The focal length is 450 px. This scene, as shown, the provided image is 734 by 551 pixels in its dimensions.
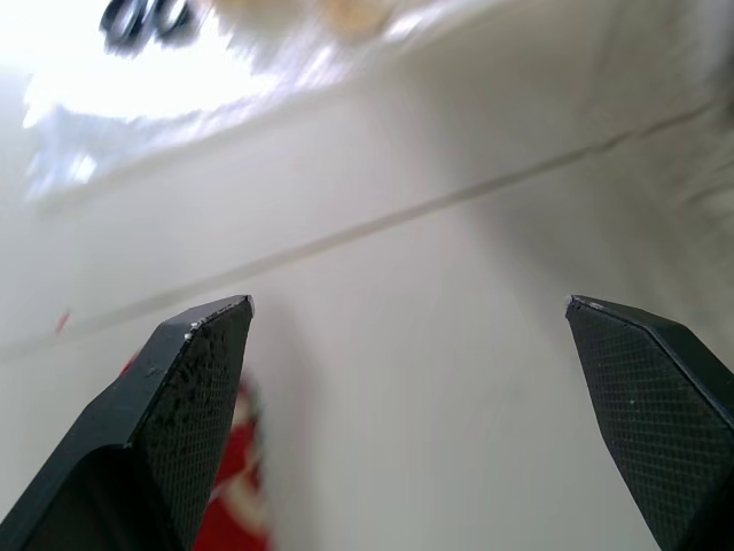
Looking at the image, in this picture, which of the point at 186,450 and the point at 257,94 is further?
the point at 257,94

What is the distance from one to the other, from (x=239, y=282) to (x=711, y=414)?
218 millimetres

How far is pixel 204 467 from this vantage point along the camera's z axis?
0.070 m

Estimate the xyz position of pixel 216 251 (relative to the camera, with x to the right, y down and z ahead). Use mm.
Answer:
(-84, -13, 252)

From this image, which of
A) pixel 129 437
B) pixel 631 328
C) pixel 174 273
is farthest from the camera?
pixel 174 273

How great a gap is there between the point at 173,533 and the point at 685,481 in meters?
0.072

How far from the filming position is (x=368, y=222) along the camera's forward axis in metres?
0.244

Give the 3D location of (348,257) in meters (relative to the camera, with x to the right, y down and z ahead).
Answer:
(-0.010, -0.009, 0.239)

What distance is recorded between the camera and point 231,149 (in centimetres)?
26.8

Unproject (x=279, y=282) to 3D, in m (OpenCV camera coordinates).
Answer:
(-0.047, 0.004, 0.240)

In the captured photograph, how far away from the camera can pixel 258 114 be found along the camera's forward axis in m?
0.272

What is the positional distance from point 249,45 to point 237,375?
263 millimetres

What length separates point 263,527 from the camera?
195 millimetres

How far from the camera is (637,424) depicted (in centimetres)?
7.4

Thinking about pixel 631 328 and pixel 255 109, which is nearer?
pixel 631 328

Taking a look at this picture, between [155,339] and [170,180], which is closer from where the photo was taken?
[155,339]

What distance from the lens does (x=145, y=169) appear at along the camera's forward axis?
27.2 centimetres

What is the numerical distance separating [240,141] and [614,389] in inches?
9.59

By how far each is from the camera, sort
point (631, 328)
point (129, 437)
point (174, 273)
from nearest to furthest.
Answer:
point (129, 437), point (631, 328), point (174, 273)

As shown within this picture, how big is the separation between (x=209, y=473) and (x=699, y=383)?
2.91 inches

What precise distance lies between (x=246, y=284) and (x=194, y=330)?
0.578 feet

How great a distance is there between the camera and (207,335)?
74 millimetres

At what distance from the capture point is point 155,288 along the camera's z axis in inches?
9.85
